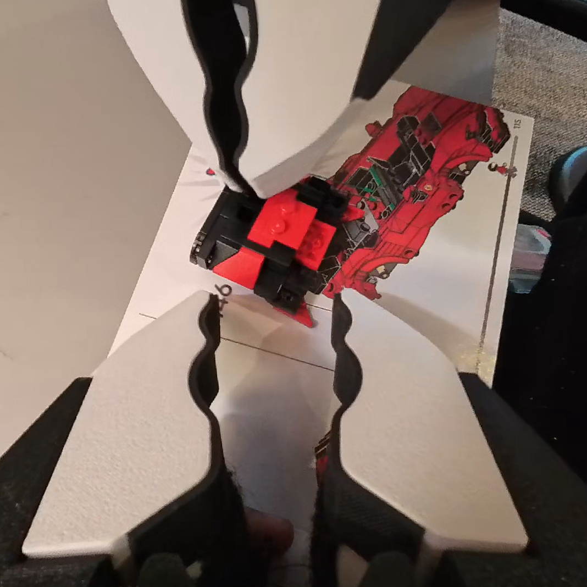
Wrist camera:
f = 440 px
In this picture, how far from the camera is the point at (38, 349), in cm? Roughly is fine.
14 cm

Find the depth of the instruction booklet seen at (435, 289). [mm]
161 mm

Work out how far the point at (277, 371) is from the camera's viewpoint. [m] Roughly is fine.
0.15 m

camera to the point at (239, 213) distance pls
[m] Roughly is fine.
0.15 m

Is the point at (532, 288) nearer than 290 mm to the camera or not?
yes

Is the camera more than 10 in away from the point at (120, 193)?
no

